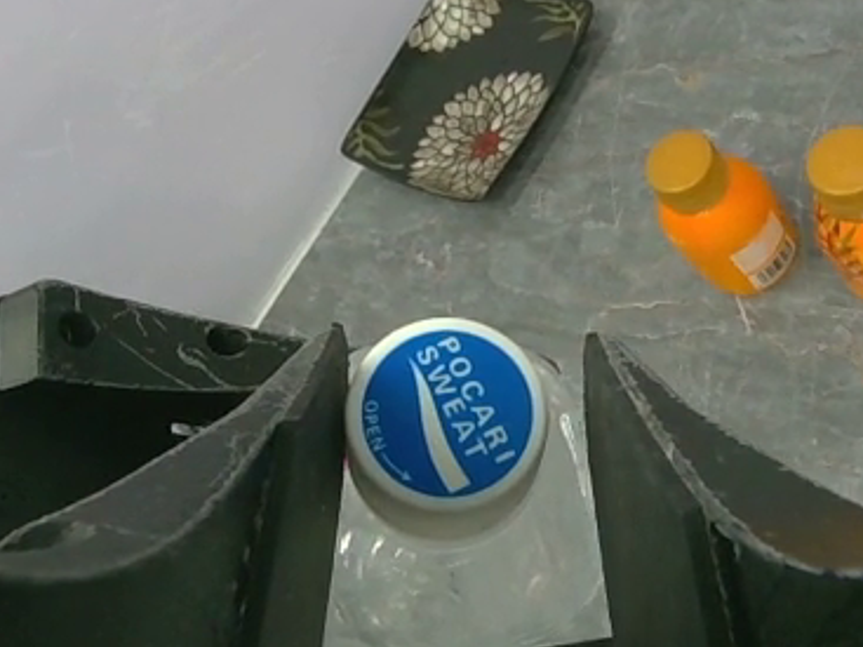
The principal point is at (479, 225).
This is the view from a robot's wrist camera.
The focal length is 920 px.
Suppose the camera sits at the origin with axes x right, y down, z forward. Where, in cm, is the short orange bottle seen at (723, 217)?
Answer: (13.2, -0.4, 49.9)
